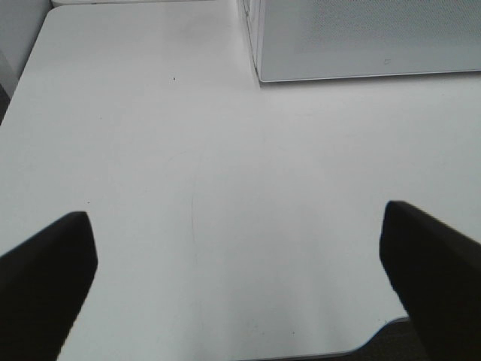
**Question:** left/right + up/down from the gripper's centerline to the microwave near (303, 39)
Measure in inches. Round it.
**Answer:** Right 4 inches and up 2 inches.

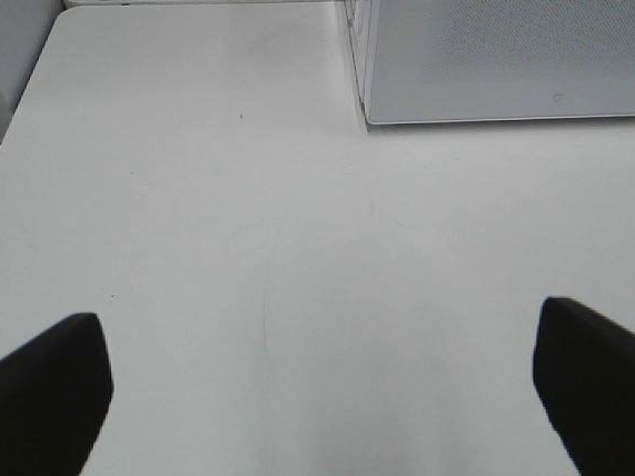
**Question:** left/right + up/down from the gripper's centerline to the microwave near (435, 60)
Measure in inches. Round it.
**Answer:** Right 4 inches and up 2 inches.

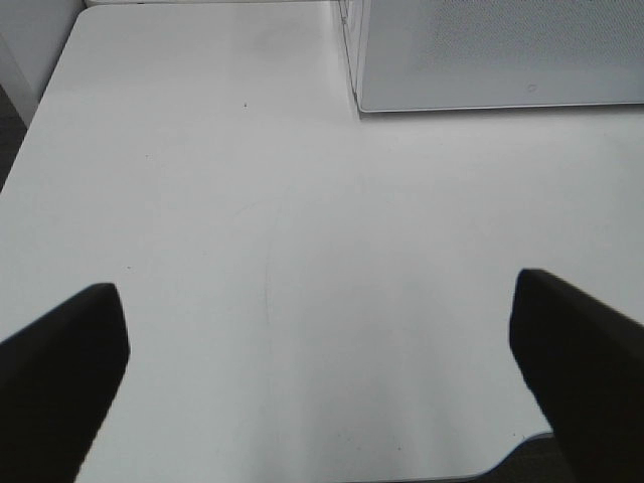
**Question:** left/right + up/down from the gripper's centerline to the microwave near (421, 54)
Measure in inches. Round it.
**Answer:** Right 4 inches and up 2 inches.

